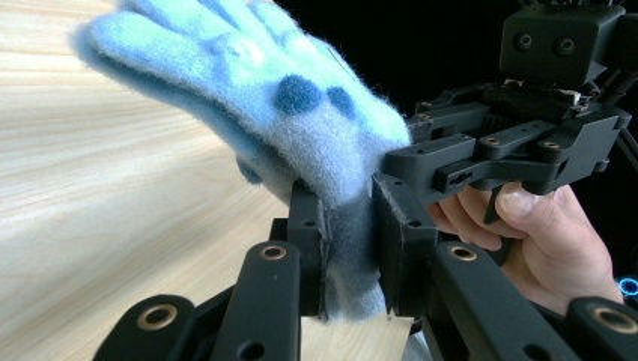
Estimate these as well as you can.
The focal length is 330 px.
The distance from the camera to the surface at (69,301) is 0.162 m.
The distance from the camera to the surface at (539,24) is 0.160 m.
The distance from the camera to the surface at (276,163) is 0.087 m.
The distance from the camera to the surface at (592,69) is 0.153 m.
